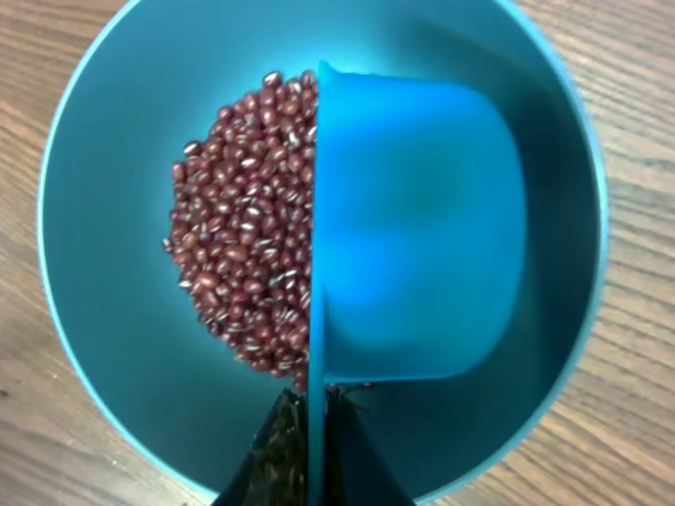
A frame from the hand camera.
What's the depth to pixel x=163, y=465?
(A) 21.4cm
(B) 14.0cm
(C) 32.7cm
(B) 14.0cm
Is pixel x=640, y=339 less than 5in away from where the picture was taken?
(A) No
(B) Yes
(A) No
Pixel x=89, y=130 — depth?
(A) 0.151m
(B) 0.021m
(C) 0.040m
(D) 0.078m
(A) 0.151m
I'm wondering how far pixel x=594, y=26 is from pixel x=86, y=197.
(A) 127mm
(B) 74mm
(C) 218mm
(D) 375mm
(C) 218mm
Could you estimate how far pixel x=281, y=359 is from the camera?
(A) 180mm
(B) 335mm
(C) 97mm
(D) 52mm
(A) 180mm
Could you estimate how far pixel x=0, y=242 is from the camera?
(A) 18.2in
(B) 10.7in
(B) 10.7in
